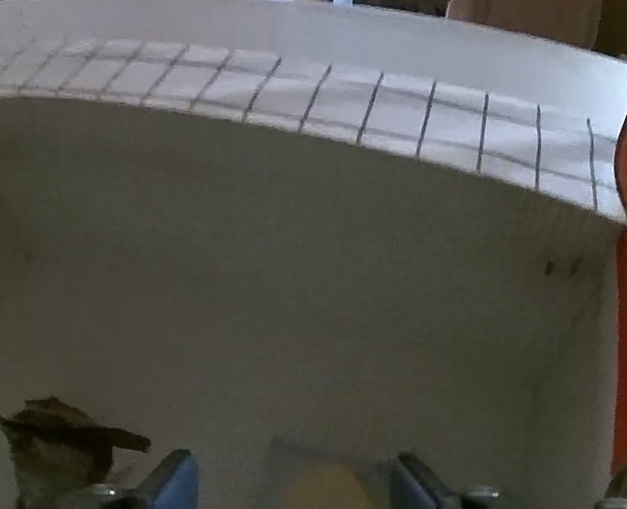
[request] Depth estimate for the surface at (278, 301), please.
[reply] About 27.4 cm.
[request] I want to know how far the surface at (223, 380) is from the camera.
[reply] About 26.3 cm.
[request] How far from the camera would you say the surface at (502, 71) is?
[reply] About 44.4 cm.
[request] Need depth of the surface at (6, 163) from the camera.
[reply] About 25.9 cm.
[request] Depth to the surface at (8, 185), please.
[reply] About 26.8 cm.
[request] Give the depth of the surface at (412, 256) relative to the camera.
[reply] About 23.5 cm.
[request] At what distance from the camera does the surface at (76, 378) appear?
[reply] About 26.2 cm.
